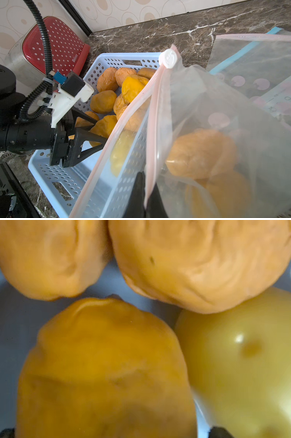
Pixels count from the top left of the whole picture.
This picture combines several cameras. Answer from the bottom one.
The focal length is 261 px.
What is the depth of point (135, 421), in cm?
7.2
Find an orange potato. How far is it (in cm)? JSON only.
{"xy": [107, 386], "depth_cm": 7.4}
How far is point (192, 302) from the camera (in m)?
0.085
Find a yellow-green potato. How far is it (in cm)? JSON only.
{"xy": [275, 394], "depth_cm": 9.2}
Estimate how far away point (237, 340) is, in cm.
9.7
